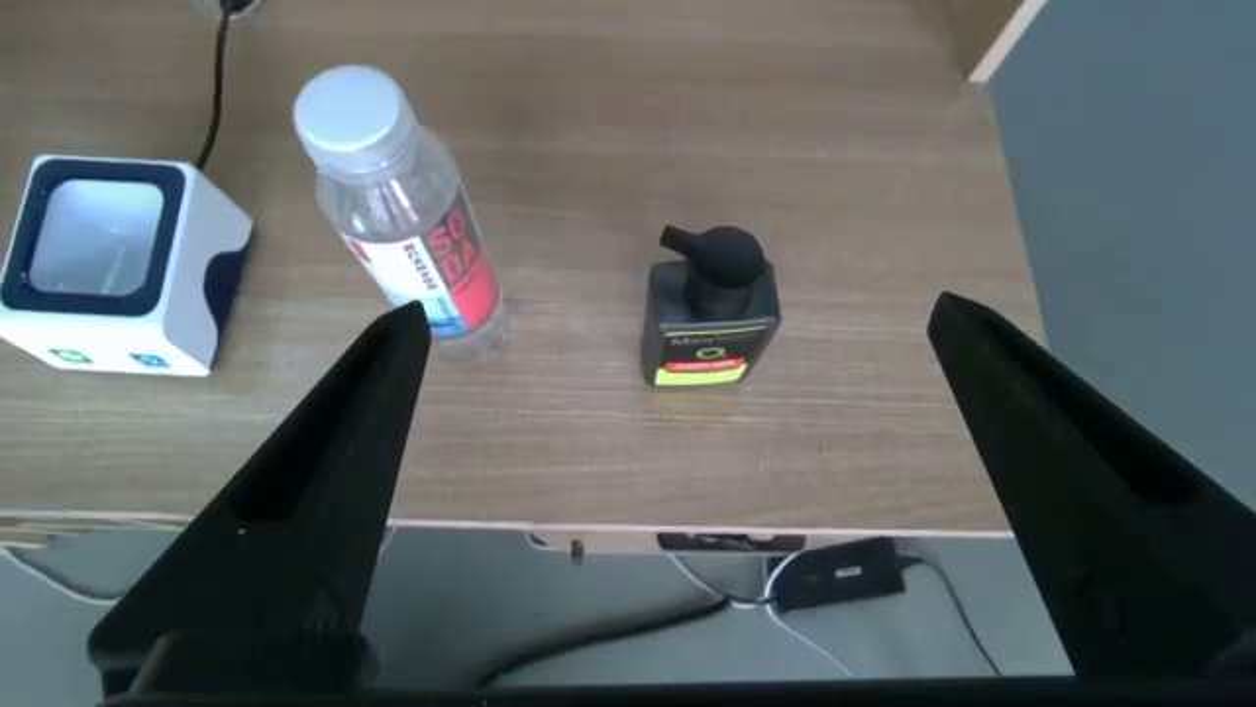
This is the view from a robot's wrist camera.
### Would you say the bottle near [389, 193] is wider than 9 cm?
No.

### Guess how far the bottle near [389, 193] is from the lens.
The estimated depth of the bottle near [389, 193] from the camera is 23.9 cm.

